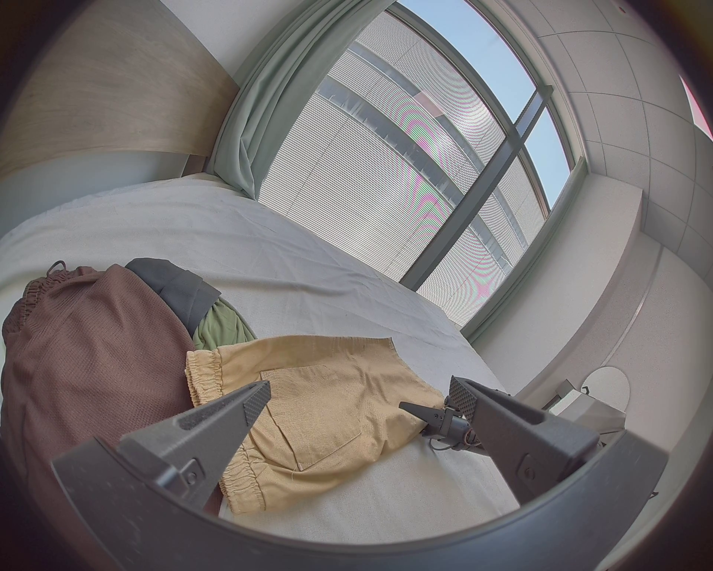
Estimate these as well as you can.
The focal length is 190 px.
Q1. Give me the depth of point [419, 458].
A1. 26.3 cm

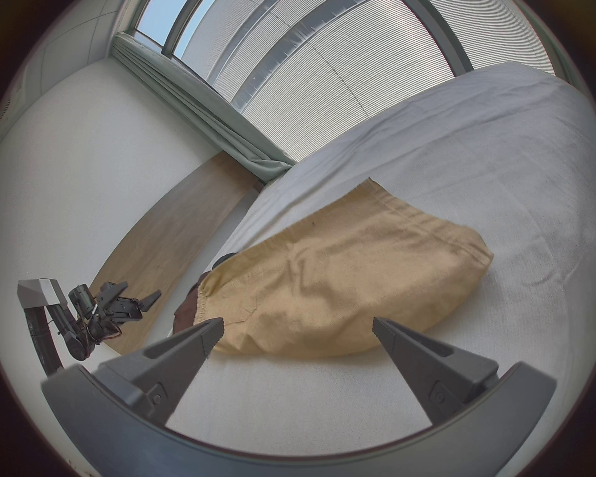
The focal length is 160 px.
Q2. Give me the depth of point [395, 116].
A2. 46.1 cm

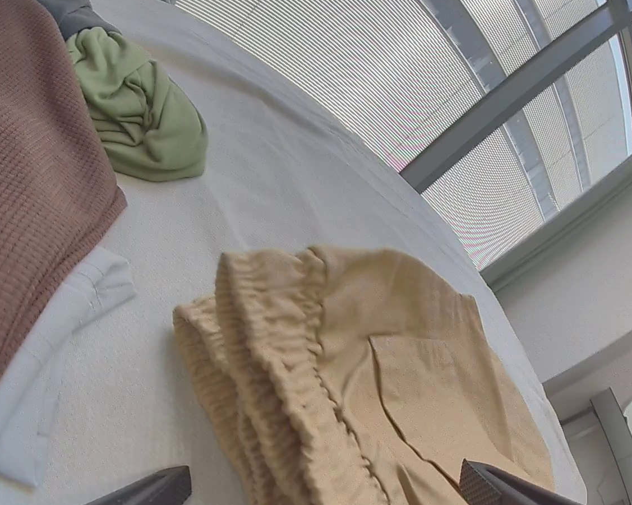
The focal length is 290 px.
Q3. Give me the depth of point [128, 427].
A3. 6.9 cm

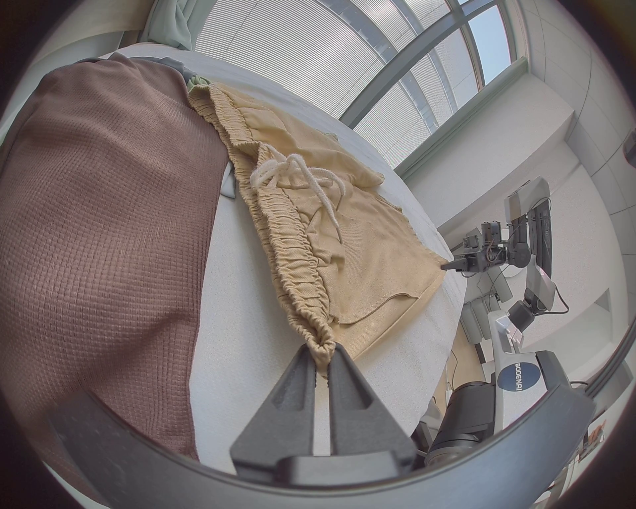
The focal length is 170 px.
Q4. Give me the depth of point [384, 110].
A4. 120.2 cm

